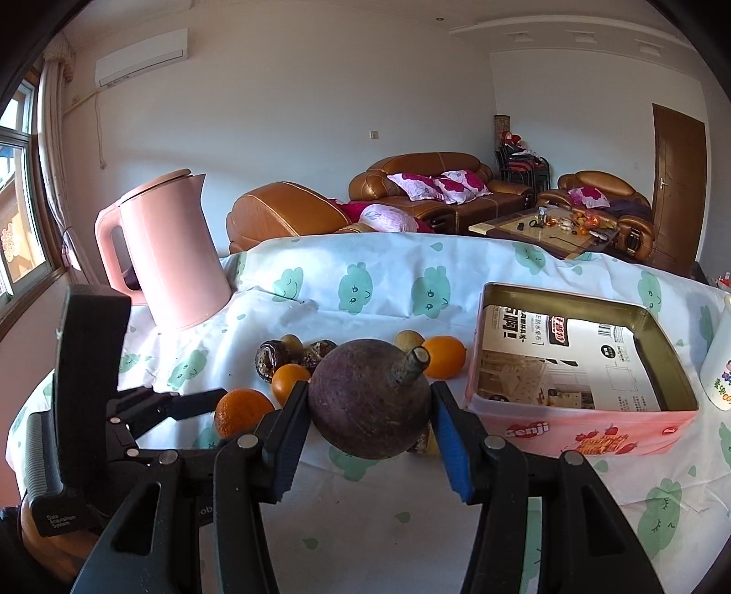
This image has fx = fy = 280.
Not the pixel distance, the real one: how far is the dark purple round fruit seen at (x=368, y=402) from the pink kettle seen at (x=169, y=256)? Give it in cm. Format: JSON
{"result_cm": 35.6}
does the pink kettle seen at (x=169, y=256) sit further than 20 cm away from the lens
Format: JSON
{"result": true}
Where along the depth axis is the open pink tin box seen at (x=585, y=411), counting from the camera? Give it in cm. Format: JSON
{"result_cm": 12.2}
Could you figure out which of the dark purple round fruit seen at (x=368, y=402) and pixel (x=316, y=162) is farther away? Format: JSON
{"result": "pixel (x=316, y=162)"}
